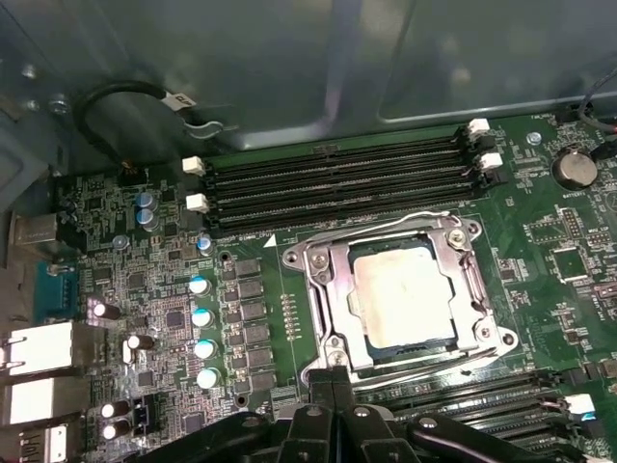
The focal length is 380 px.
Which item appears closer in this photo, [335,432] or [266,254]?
[335,432]

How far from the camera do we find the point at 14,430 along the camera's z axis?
14.2cm

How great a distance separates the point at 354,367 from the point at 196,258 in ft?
0.30

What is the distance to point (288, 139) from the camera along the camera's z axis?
8.19 inches

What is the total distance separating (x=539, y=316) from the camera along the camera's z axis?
7.24 inches

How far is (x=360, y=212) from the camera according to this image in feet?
0.64

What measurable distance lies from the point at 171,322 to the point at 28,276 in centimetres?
6.3

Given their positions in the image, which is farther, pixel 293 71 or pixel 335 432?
pixel 293 71

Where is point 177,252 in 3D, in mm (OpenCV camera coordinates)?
(-63, 8, 187)

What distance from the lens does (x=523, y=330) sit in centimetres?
18.2

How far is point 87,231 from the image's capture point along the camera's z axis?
0.19 metres

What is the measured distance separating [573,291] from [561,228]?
0.03m

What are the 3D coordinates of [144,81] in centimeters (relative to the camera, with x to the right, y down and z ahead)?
(-6.5, -6.2, 15.3)

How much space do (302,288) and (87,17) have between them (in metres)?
0.13

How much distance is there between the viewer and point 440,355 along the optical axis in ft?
0.56

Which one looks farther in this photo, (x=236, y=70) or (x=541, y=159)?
(x=541, y=159)

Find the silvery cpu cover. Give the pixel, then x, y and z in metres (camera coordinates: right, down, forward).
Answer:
[328, 281], at (0.010, 0.022, 0.182)

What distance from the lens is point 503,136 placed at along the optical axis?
0.21 metres
